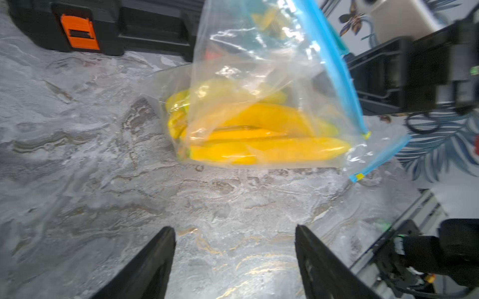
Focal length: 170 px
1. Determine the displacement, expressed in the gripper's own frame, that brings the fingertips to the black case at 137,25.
0.182 metres to the left, 0.127 metres up, 0.304 metres forward.
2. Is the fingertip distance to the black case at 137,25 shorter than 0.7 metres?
Yes.
